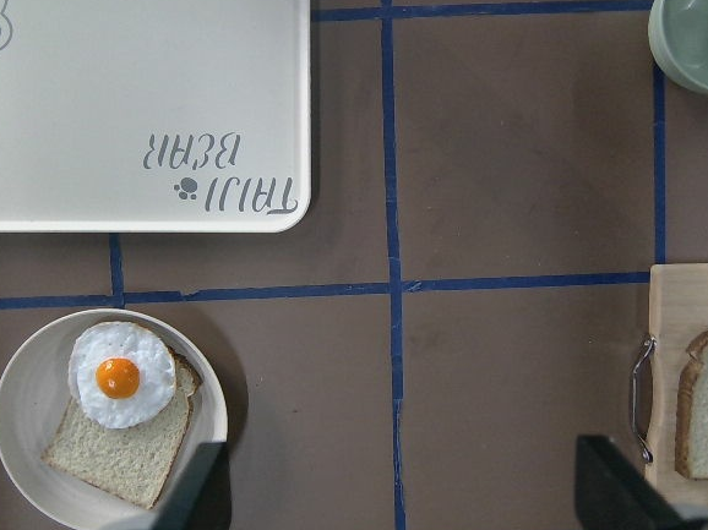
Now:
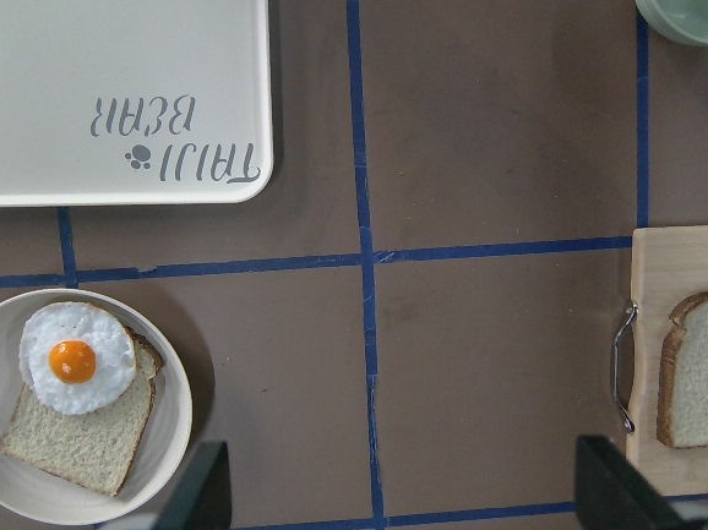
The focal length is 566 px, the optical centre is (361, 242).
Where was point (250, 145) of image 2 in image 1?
[289, 179]
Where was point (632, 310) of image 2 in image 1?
[650, 343]
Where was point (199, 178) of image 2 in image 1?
[241, 209]
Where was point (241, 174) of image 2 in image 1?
[280, 206]
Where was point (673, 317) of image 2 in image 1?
[690, 351]
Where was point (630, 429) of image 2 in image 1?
[648, 459]
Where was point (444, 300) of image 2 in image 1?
[468, 329]
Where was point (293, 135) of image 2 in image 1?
[329, 170]
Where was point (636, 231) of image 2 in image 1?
[654, 267]
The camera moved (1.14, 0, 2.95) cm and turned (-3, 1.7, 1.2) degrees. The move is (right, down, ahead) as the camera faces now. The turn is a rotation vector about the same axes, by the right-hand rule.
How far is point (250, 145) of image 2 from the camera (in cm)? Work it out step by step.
Same point in image 1: (289, 179)
Lens distortion: small
Corrected for the turn = (289, 179) rotated by (3, -1.7, -1.2) degrees = (270, 150)
Disparity in x = 270 - 250 = 20 px
Pixels from centre = 270 - 361 = -91 px
Depth = (focal length × move right - pixels from centre × move ahead) / disparity = (566 × 1.14 - (-91) × 2.95) / 20 = (645.24 - (-268.45)) / 20 = 913.69 / 20 = 45.7 cm
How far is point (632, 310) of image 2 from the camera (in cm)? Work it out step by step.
Same point in image 1: (650, 343)
Lens distortion: small
Corrected for the turn = (650, 343) rotated by (3, -1.7, -1.2) degrees = (629, 306)
Disparity in y = 306 - 310 = -4 px, too small to triangulate
Estimated depth ≈ 48.2 cm
